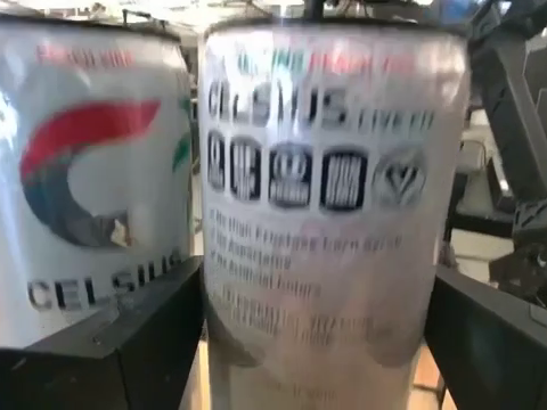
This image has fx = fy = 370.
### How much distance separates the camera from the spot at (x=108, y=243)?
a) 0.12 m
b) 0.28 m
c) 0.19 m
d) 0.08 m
d)

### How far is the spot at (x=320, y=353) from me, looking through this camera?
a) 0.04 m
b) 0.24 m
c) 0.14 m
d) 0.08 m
d)

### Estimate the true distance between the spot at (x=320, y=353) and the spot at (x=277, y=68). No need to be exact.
0.06 m

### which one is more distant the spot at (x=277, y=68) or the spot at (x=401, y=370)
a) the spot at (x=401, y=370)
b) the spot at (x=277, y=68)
a)

